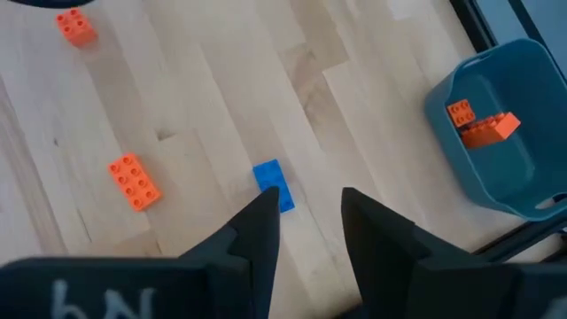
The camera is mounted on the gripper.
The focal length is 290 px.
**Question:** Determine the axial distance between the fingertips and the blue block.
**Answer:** roughly 23.1 cm

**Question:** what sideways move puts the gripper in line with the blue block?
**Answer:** left: 2.6 cm

